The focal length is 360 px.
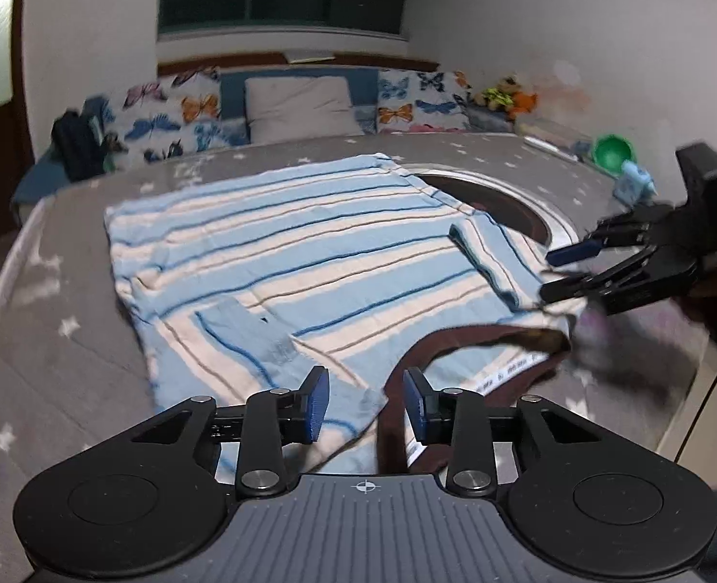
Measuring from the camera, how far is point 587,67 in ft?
4.650

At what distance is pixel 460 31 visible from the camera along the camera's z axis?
204.9cm

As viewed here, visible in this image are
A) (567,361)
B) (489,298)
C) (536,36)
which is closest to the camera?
(567,361)

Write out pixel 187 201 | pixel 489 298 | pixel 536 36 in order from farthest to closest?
pixel 536 36, pixel 187 201, pixel 489 298

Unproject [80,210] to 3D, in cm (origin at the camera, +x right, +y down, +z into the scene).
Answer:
(-36.6, -10.6, 36.5)

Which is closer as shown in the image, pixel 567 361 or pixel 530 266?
pixel 567 361

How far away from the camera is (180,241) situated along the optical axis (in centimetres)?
31.1

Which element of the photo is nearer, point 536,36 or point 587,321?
point 587,321

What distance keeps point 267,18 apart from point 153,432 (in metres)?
2.858

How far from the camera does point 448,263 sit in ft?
1.078

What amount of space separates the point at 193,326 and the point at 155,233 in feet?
0.493

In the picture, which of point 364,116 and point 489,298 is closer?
point 489,298

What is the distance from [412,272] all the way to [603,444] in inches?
9.97

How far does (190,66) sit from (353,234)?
75.06 inches

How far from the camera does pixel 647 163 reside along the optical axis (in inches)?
52.63

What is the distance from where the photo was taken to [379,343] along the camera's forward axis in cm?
24.1

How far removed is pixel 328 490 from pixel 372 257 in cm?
26.8

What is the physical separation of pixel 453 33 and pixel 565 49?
0.939 m

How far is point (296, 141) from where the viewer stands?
23.47 inches

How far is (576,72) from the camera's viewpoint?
1.490 m

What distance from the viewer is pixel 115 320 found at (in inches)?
9.10

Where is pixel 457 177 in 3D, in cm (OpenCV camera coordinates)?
(15.4, -17.8, 53.5)

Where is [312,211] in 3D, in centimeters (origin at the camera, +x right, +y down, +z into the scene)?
(-4.9, -8.4, 37.5)
